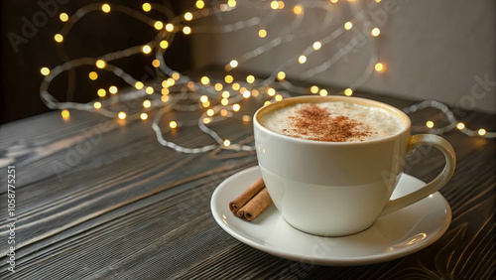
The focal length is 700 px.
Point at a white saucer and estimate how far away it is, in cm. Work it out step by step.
Pixel: (335, 249)
Edges: (214, 217), (444, 231)
Size in the image = sqrt((444 - 214)^2 + (231 - 217)^2) = 230 px
Actual size ≈ 14.6 cm
Distance = focal length * actual size / size in the image = 700 * 14.6 / 230 = 44.4 cm
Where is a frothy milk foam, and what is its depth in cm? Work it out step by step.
Pixel: (333, 122)
Edges: (260, 120), (404, 123)
Size in the image = sqrt((404 - 260)^2 + (123 - 120)^2) = 144 px
Actual size ≈ 9.5 cm
Distance = focal length * actual size / size in the image = 700 * 9.5 / 144 = 46.2 cm
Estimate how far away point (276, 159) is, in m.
0.436
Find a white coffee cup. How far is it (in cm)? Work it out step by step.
Pixel: (339, 172)
Edges: (262, 174), (452, 172)
Size in the image = sqrt((452 - 262)^2 + (174 - 172)^2) = 190 px
Actual size ≈ 11.7 cm
Distance = focal length * actual size / size in the image = 700 * 11.7 / 190 = 43.1 cm
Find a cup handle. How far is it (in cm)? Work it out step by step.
Pixel: (433, 183)
Edges: (380, 215), (445, 140)
Size in the image = sqrt((445 - 380)^2 + (215 - 140)^2) = 99 px
Actual size ≈ 6.3 cm
Distance = focal length * actual size / size in the image = 700 * 6.3 / 99 = 44.5 cm
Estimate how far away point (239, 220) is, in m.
0.459
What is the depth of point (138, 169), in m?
0.586
